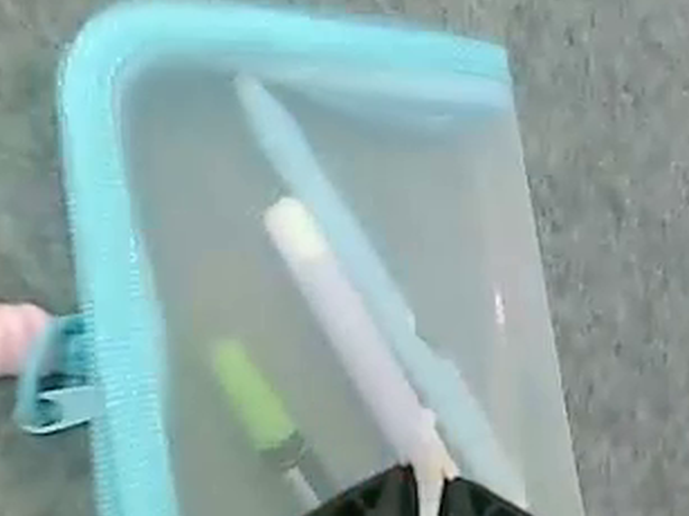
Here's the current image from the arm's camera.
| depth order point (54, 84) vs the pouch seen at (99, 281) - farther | point (54, 84) |
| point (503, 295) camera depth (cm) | 29.4 |
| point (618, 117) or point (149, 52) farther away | point (618, 117) |
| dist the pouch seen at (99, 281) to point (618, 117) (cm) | 20.0 |
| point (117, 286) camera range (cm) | 19.9 |
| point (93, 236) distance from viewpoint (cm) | 20.1 |
